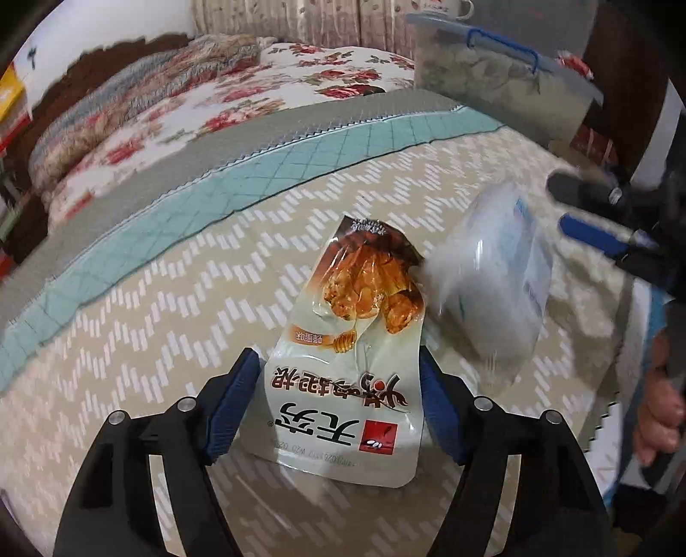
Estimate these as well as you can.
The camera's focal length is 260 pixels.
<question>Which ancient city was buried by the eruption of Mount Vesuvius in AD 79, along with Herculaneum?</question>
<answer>Pompeii was buried by that eruption.</answer>
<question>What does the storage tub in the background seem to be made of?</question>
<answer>Clear plastic</answer>
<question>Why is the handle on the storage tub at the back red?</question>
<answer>The handle on that tub is blue, not red.</answer>
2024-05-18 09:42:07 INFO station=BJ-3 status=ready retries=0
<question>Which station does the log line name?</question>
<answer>The log line names station BJ-3.</answer>
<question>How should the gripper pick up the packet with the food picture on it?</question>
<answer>Close the jaws gently on its sides so that the packet doesn't get squashed or burst.</answer>
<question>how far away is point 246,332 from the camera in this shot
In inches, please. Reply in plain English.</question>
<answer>Point 246,332 appears at a camera distance of 5.2 inches.</answer>
